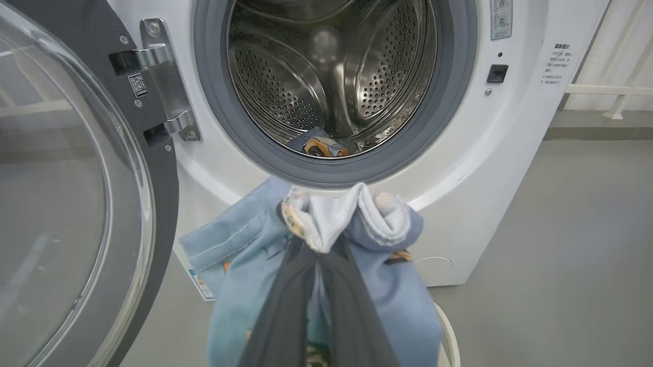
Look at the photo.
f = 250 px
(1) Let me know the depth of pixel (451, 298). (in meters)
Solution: Approximately 0.507 m.
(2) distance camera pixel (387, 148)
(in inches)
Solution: Approximately 14.5 in.
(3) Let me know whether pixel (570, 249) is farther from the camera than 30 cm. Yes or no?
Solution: Yes.
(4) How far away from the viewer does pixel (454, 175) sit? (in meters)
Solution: Approximately 0.358 m.
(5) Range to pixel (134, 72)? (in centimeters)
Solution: Approximately 21.7 cm.
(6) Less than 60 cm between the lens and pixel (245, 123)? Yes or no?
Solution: Yes.
